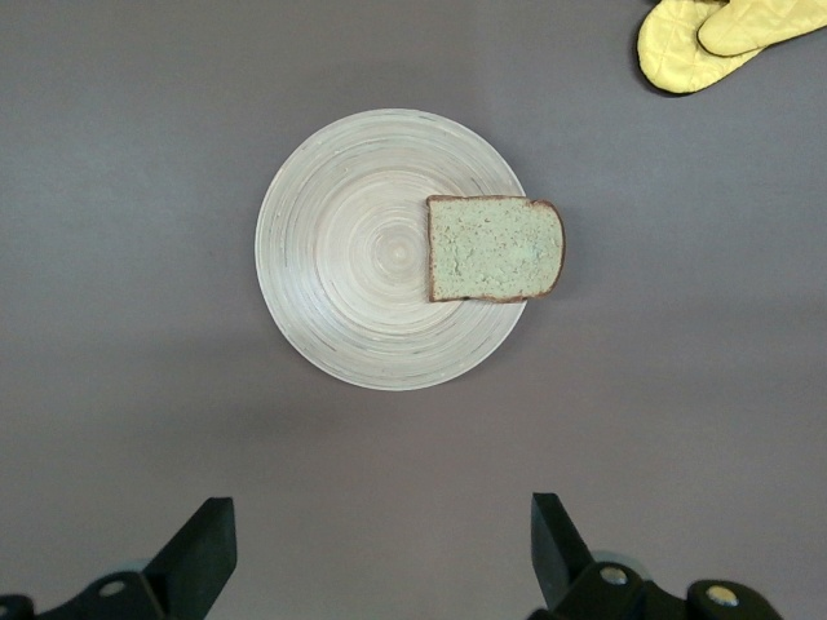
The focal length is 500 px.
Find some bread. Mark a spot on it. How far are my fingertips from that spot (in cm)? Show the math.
Where the fingertips would meet: at (386, 504), depth ≈ 16.4 cm
Bread: at (494, 247), depth ≈ 52.3 cm
Forward = object depth - fingertip depth = 52.3 - 16.4 = 35.9 cm
Right of the fingertips ≈ 9.0 cm
Down from the fingertips ≈ -13.3 cm
Straight-line distance = √(forward² + right² + down²) = √(35.9² + 9.0² + (-13.3)²) = 39.3 cm
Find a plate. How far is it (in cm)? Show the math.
Location: (348, 257)
Edges: (386, 110), (392, 390)
Apparent size = √((392 - 386)² + (390 - 110)²) = 280 px
True size ≈ 30.0 cm
Distance from the camera = focal length × true size / apparent size = 500 × 30.0 / 280 = 53.6 cm
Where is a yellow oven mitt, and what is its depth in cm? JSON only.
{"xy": [703, 38], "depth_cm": 50.8}
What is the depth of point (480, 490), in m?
0.610
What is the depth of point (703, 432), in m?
0.593
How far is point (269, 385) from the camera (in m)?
0.597
